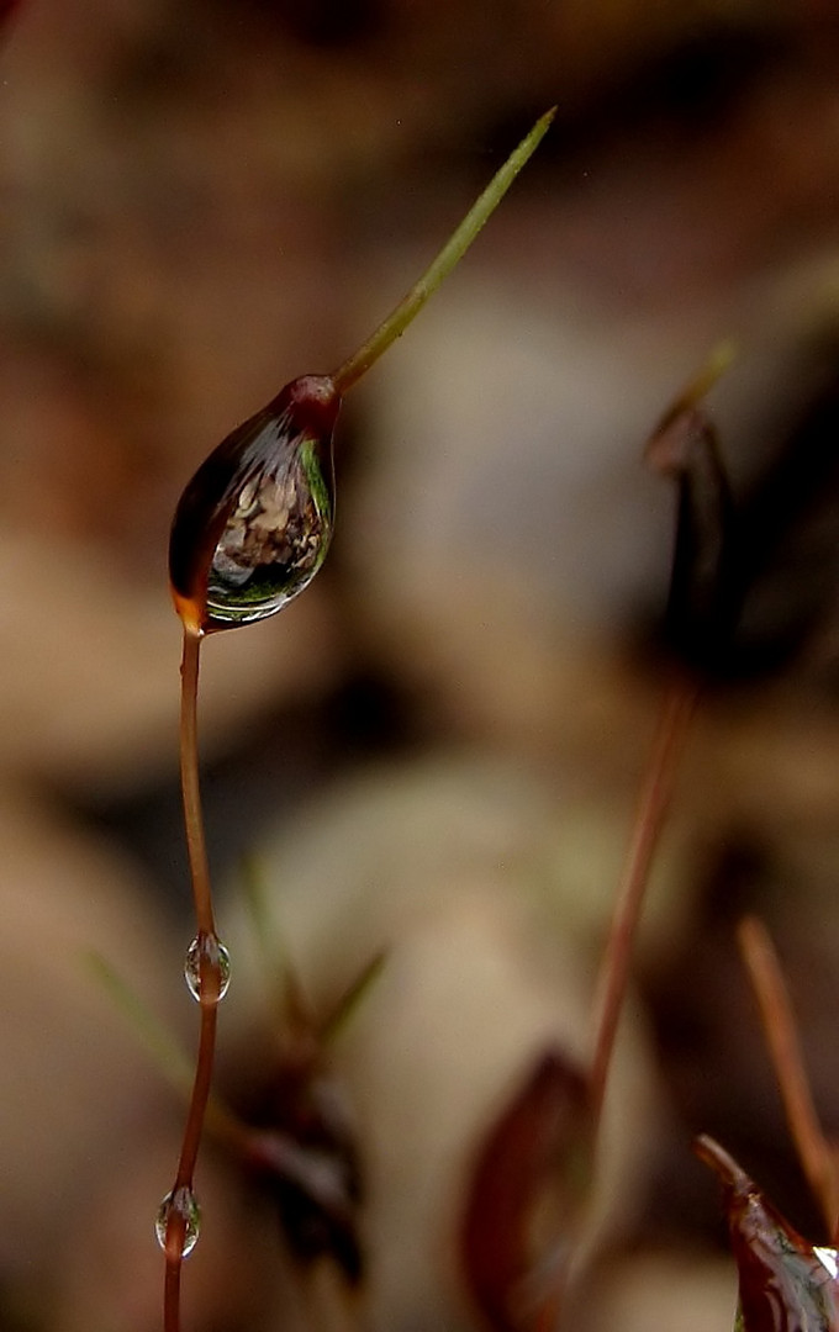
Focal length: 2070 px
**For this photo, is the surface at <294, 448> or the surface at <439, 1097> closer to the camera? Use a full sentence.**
Of the surface at <439, 1097> and the surface at <294, 448>, the one nearer the lens is the surface at <294, 448>.

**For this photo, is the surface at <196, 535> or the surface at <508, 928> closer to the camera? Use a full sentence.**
Of the surface at <508, 928> and the surface at <196, 535>, the one nearer the lens is the surface at <196, 535>.

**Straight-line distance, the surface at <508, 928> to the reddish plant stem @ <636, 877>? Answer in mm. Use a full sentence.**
The straight-line distance between the surface at <508, 928> and the reddish plant stem @ <636, 877> is 25 mm.

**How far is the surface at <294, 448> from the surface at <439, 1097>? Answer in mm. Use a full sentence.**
distance from the surface at <294, 448> to the surface at <439, 1097> is roughly 42 mm

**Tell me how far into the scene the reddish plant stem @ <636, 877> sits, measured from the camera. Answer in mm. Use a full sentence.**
In camera coordinates, the reddish plant stem @ <636, 877> has a depth of 66 mm.

